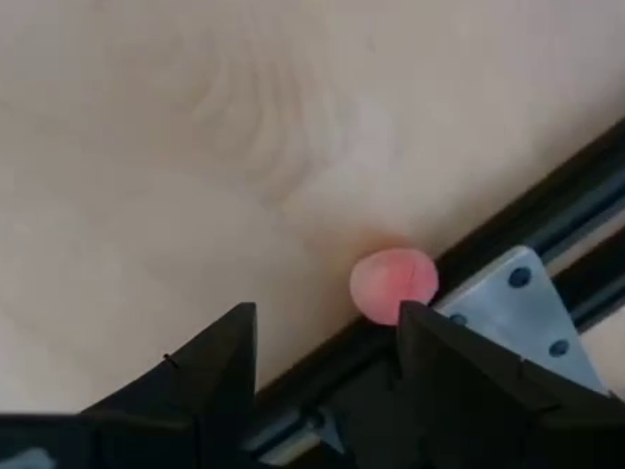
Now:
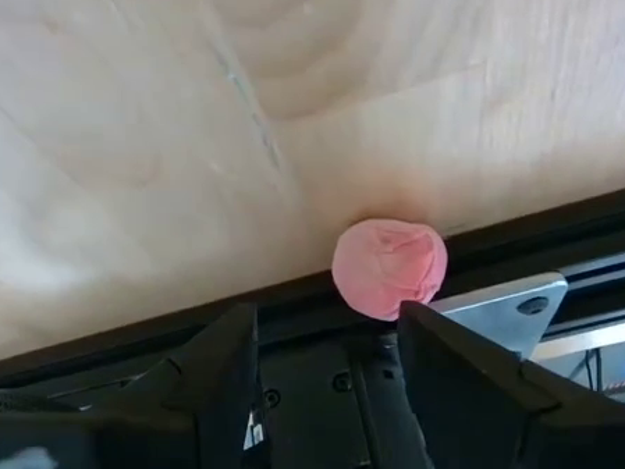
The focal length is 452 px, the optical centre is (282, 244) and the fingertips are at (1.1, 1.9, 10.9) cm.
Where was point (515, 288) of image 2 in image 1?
[497, 269]
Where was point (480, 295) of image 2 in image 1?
[470, 282]
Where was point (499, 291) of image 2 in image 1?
[486, 276]
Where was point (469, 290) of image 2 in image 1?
[461, 282]
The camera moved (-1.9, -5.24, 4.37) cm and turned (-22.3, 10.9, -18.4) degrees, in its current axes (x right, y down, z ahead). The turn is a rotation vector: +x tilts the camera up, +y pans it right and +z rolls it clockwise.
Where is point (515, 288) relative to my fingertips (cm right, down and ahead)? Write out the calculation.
Match in image 1: (497, 269)
Lens distortion: small
Corrected for the turn = (497, 269) rotated by (22.3, -10.9, 18.4) degrees = (414, 147)
Parallax in y = 147 − 288 = -141 px
Pixels from centre = 147 − 244 = -97 px
Depth = (focal length × move down − pixels from centre × move ahead) ÷ parallax = (452 × (-5.24) − (-97) × 4.37) ÷ (-141) = (-2368.48 − (-423.89)) ÷ (-141) = -1944.59 ÷ (-141) = 13.8 cm
Right of the camera = (x − centre x) × depth ÷ focal length = (515 − 282) × 13.8 ÷ 452 = 7.1 cm
Down from the camera = (y − centre y) × depth ÷ focal length = (288 − 244) × 13.8 ÷ 452 = 1.3 cm
From the fingertips = (right, down, depth) − fingertips = (7.1, 1.3, 13.8) − (1.1, 1.9, 10.9) = (6.0, -0.6, 2.9) cm
Is that point where the fingertips would close? no
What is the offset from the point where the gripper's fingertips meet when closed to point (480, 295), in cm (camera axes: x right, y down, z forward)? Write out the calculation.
Match in image 1: (470, 282)
Lens distortion: small
Corrected for the turn = (470, 282) rotated by (22.3, -10.9, 18.4) degrees = (386, 151)
Parallax in y = 151 − 295 = -144 px
Pixels from centre = 151 − 244 = -93 px
Depth = (focal length × move down − pixels from centre × move ahead) ÷ parallax = (452 × (-5.24) − (-93) × 4.37) ÷ (-144) = (-2368.48 − (-406.41)) ÷ (-144) = -1962.07 ÷ (-144) = 13.6 cm
Right of the camera = (x − centre x) × depth ÷ focal length = (480 − 282) × 13.6 ÷ 452 = 6.0 cm
Down from the camera = (y − centre y) × depth ÷ focal length = (295 − 244) × 13.6 ÷ 452 = 1.5 cm
From the fingertips = (right, down, depth) − fingertips = (6.0, 1.5, 13.6) − (1.1, 1.9, 10.9) = (4.9, -0.4, 2.7) cm
Is that point where the fingertips would close? no
